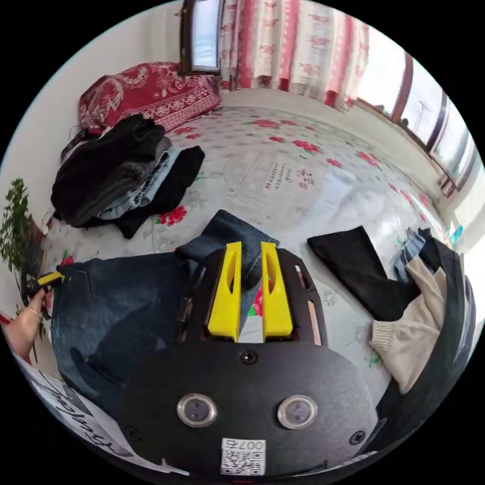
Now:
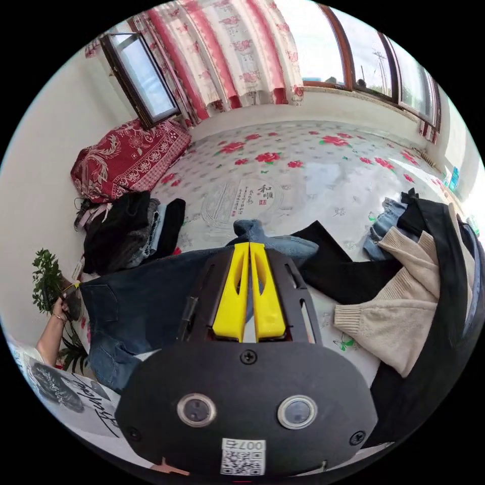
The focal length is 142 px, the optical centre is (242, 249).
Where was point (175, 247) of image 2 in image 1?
[178, 204]
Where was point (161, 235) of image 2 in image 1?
[163, 183]
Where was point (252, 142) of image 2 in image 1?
[289, 127]
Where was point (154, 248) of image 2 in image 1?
[149, 197]
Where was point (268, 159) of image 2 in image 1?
[307, 147]
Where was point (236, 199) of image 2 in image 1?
[271, 171]
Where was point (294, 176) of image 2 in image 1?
[333, 173]
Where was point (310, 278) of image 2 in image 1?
[353, 287]
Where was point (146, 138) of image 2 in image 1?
[176, 83]
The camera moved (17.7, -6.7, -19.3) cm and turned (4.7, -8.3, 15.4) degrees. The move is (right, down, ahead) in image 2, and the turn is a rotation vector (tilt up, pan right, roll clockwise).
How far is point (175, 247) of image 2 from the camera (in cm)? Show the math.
Match in image 1: (178, 204)
Lens distortion: too large to triangulate
Depth ≈ 78.9 cm
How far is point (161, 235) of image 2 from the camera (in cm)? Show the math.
Match in image 1: (163, 183)
Lens distortion: too large to triangulate
Depth ≈ 75.7 cm
